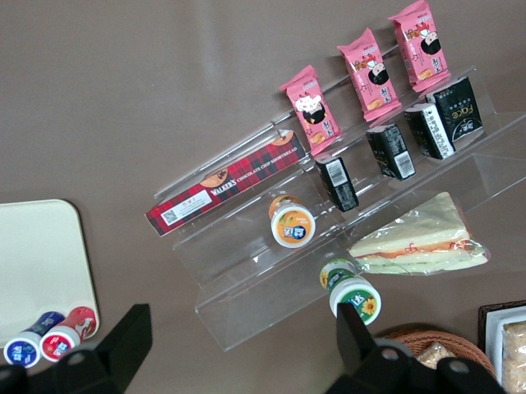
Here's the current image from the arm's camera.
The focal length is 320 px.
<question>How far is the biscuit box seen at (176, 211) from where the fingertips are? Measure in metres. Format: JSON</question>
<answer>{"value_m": 0.314}</answer>
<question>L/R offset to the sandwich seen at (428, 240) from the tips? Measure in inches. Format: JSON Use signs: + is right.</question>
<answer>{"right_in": 7.3}</answer>
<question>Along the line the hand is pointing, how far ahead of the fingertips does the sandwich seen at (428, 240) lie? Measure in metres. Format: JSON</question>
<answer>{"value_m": 0.191}</answer>
